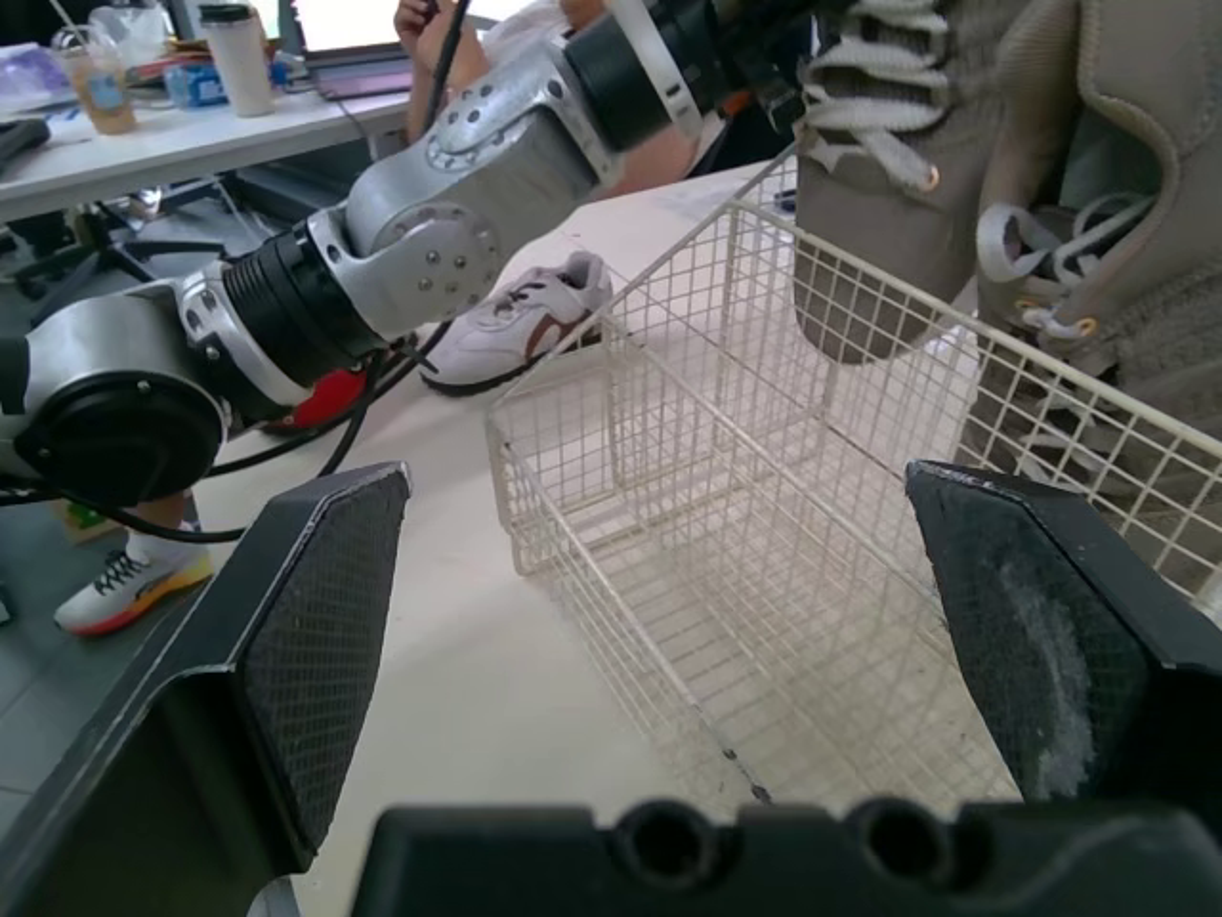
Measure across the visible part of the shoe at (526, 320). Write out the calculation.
Real size: about 15.8 cm
Edges: (430, 386), (604, 268)
Size in pixels = sqrt((604 - 430)^2 + (386 - 268)^2) = 210 px
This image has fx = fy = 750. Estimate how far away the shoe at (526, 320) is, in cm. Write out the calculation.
Depth = focal length * real size / size in pixels = 750 * 15.8 / 210 = 56.4 cm
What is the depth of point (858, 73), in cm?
24.4
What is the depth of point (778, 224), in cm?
30.3
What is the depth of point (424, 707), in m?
0.364
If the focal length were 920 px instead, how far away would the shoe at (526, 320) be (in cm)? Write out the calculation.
Depth = focal length * real size / size in pixels = 920 * 15.8 / 210 = 69.2 cm
